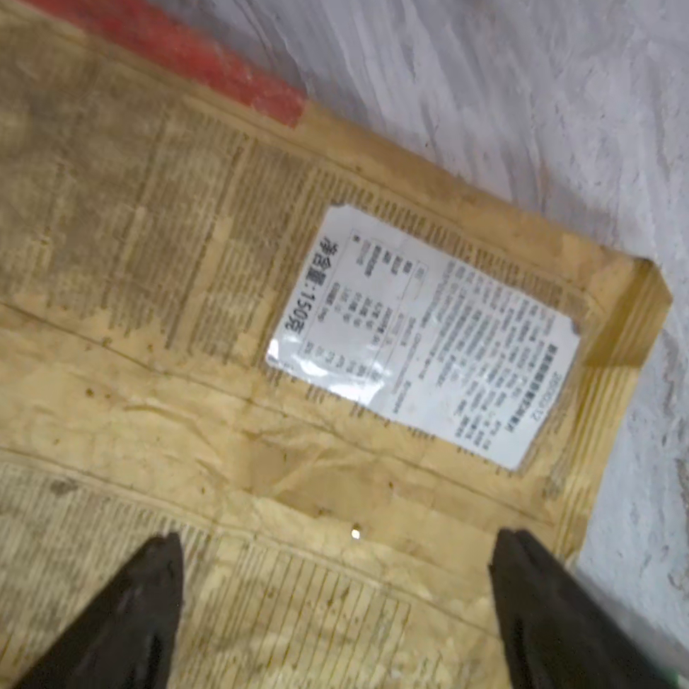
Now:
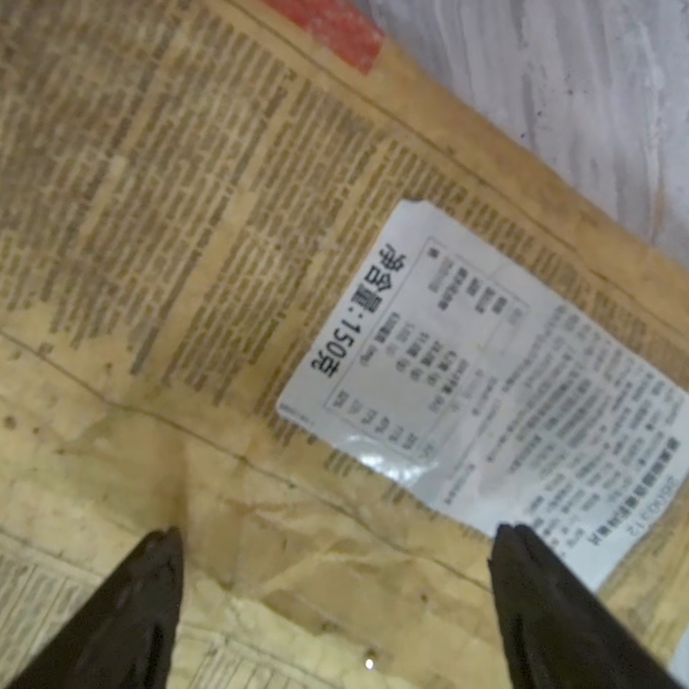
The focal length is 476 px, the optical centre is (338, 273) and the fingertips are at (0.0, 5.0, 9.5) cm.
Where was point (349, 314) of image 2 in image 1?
[305, 288]
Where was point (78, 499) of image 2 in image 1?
[140, 444]
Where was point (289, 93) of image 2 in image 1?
[245, 149]
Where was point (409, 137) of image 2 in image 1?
[328, 165]
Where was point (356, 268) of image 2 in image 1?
[305, 256]
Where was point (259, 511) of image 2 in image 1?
[265, 436]
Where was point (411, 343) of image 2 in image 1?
[350, 302]
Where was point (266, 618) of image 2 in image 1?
[280, 514]
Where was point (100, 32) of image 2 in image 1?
[120, 131]
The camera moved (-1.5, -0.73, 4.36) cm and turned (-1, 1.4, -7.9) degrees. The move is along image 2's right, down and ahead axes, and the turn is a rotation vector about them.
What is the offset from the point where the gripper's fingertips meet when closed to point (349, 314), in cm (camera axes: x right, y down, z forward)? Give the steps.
Match in image 1: (305, 288)
Lens distortion: small
Corrected for the turn = (305, 288) rotated by (1, -1.4, 7.9) degrees = (292, 274)
Parallax in x = 292 - 349 = -57 px
Pixels from centre = 292 - 338 = -46 px
Depth = (focal length * move right - pixels from centre * move ahead) / parallax = (476 * (-1.5) - (-46) * 4.36) / (-57) = (-714 - (-200.56)) / (-57) = -513.44 / (-57) = 9.0 cm
Right of the camera = (x - centre x) * depth / focal length = (349 - 338) * 9.0 / 476 = 0.2 cm
Down from the camera = (y - centre y) * depth / focal length = (314 - 273) * 9.0 / 476 = 0.8 cm
From the fingertips = (right, down, depth) - fingertips = (0.2, 0.8, 9.0) - (0.0, 5.0, 9.5) = (0.2, -4.2, -0.5) cm
Is that point where the fingertips would close? no
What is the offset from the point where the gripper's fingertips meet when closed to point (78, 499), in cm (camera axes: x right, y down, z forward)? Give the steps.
Match in image 1: (140, 444)
Lens distortion: small
Corrected for the turn = (140, 444) rotated by (1, -1.4, 7.9) degrees = (106, 407)
Parallax in y = 407 - 499 = -92 px
Pixels from centre = 407 - 273 = 134 px
Depth = (focal length * move down - pixels from centre * move ahead) / parallax = (476 * (-0.73) - 134 * 4.36) / (-92) = (-347.48 - 584.24) / (-92) = -931.72 / (-92) = 10.1 cm
Right of the camera ~ -5.5 cm
Down from the camera ~ 4.5 cm
From the fingertips = (right, down, depth) - fingertips = (-5.5, 4.5, 10.1) - (0.0, 5.0, 9.5) = (-5.5, -0.5, 0.6) cm
Is that point where the fingertips would close? no
